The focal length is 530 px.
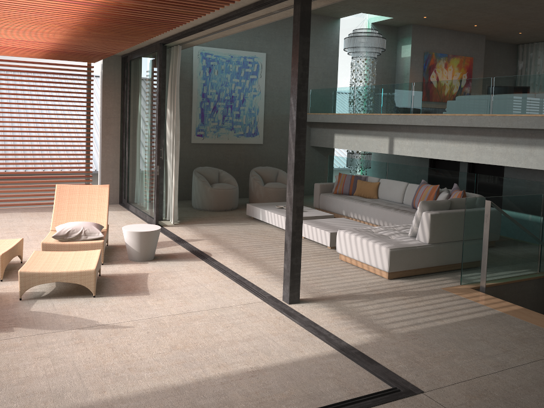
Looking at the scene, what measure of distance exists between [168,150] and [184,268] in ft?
10.1

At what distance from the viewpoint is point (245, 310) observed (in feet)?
16.5

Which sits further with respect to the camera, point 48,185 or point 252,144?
point 252,144

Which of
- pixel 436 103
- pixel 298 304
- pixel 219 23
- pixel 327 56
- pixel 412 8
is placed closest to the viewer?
pixel 298 304

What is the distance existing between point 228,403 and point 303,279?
8.83ft

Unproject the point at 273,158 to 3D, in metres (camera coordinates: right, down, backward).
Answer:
(0.04, -1.06, -12.20)

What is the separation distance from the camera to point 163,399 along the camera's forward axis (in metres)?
3.43

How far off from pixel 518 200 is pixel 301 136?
3.03 metres

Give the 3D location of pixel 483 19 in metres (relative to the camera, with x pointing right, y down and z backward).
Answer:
(4.95, -4.31, -12.14)

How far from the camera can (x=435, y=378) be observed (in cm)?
384

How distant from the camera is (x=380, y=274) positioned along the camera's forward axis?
6.22 meters

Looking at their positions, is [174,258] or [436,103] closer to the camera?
[174,258]

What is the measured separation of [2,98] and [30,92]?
7221mm

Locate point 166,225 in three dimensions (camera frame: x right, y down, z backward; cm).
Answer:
(-171, 35, -861)

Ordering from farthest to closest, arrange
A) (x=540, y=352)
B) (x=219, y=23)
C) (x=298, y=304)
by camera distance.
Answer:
1. (x=219, y=23)
2. (x=298, y=304)
3. (x=540, y=352)

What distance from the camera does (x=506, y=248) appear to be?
6.36m

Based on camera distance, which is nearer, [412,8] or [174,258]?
[174,258]

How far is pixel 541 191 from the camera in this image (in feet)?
26.6

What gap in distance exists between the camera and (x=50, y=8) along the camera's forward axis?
493cm

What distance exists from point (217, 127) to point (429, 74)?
585 centimetres

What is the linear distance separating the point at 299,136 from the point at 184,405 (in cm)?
258

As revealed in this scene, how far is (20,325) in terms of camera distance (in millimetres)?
4462

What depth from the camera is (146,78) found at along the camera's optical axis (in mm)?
8750
